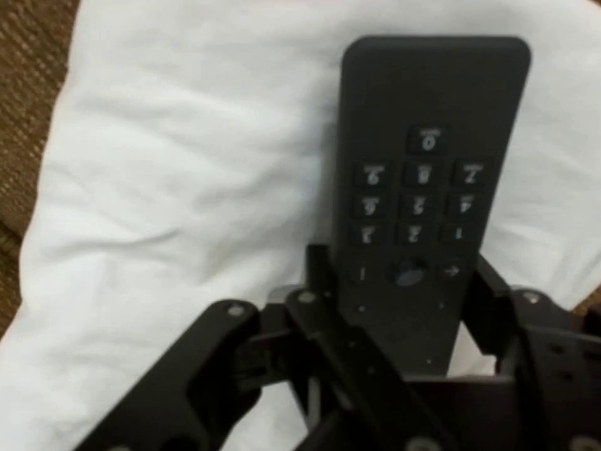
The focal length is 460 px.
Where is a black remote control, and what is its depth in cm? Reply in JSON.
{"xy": [430, 88], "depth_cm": 11.6}
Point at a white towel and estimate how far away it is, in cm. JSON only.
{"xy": [183, 212], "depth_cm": 14.7}
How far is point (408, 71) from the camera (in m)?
0.11
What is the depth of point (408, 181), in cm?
12.8
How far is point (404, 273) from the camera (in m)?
0.14
